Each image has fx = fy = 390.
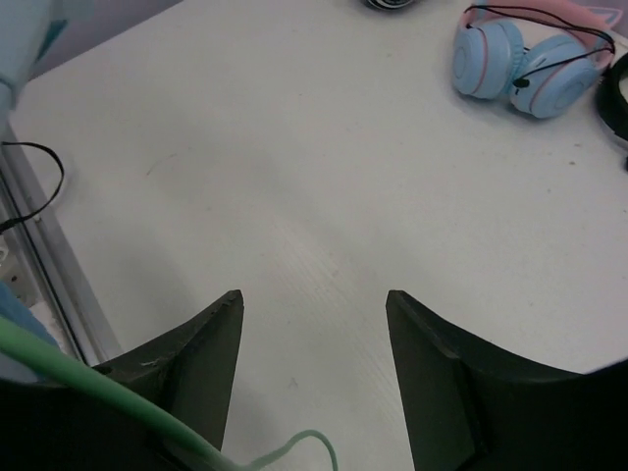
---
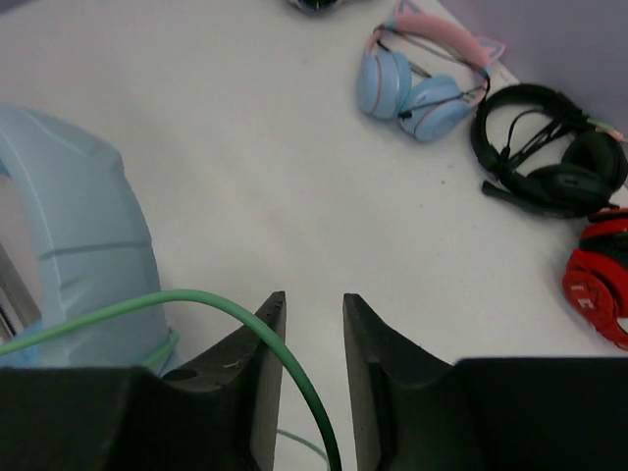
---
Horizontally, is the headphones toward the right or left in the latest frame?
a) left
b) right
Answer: b) right
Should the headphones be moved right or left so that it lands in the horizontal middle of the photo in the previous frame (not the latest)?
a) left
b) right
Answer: a) left
